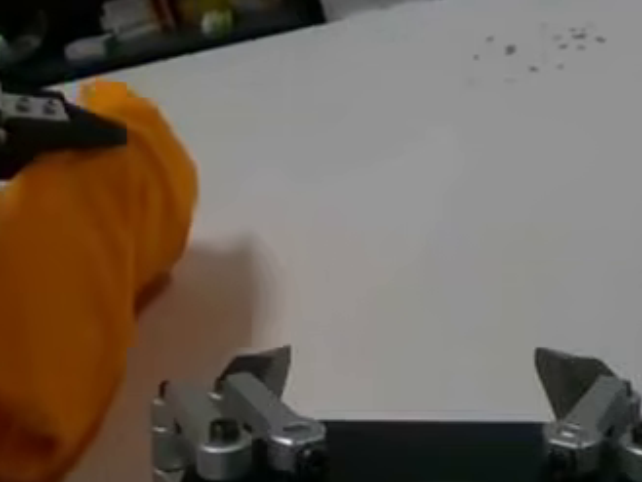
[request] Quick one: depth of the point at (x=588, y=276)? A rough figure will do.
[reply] 30 cm
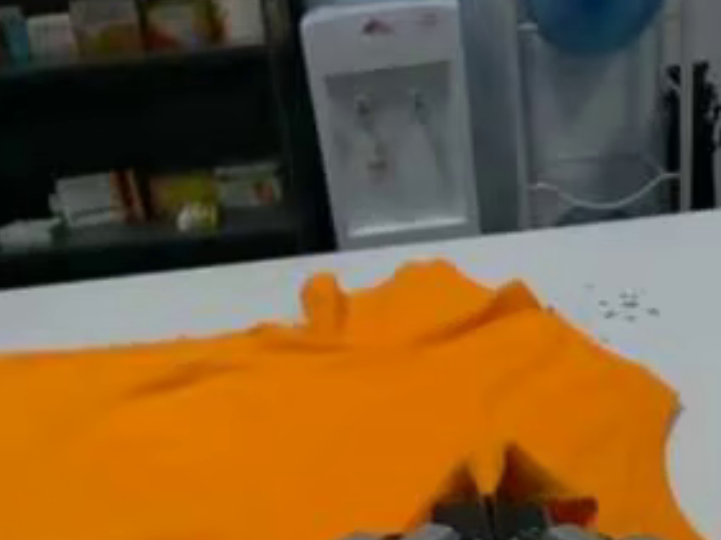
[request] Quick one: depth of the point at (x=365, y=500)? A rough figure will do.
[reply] 40 cm
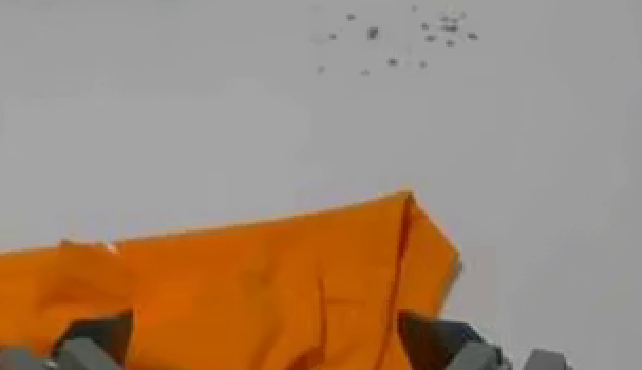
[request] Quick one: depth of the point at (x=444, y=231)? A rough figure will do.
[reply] 36 cm
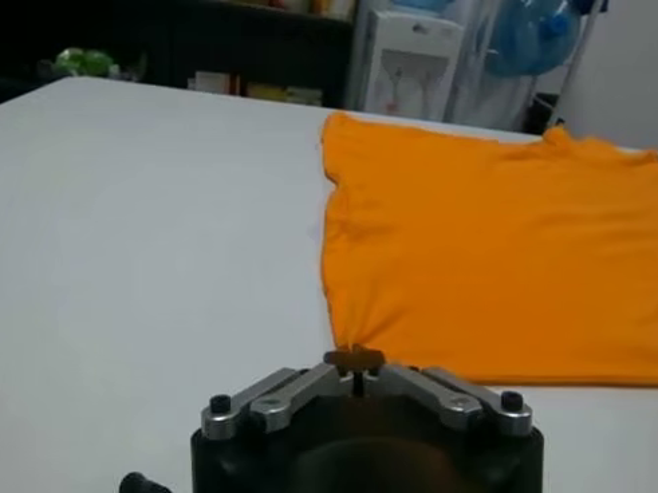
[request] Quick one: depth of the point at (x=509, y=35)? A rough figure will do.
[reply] 148 cm
